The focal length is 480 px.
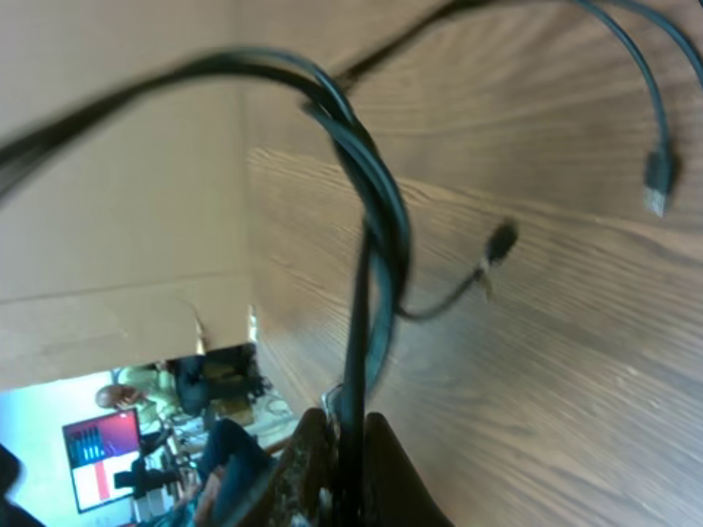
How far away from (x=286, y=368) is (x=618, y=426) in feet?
1.919

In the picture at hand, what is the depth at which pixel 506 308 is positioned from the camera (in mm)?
349

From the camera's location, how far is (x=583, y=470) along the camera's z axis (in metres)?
0.308

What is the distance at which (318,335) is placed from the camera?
2.181 feet

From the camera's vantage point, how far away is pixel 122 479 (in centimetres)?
232.4

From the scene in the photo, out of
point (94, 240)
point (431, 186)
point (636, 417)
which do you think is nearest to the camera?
point (636, 417)

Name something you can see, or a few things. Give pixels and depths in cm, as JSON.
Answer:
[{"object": "cardboard wall", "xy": [68, 205], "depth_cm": 73.0}]

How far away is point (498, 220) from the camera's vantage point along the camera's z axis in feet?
1.132

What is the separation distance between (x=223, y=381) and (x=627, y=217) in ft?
11.947

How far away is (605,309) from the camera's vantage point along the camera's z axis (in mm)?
279

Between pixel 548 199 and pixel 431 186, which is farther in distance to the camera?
pixel 431 186

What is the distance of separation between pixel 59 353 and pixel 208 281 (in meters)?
0.262

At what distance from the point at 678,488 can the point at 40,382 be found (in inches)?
33.87

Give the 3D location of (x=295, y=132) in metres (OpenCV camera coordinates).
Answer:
(-0.076, -0.177, 0.641)

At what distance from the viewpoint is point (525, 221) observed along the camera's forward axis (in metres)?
0.324

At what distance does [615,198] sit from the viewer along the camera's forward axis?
0.870 feet

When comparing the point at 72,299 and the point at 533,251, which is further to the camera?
the point at 72,299

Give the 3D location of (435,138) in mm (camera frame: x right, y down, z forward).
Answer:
(70, -104, 394)
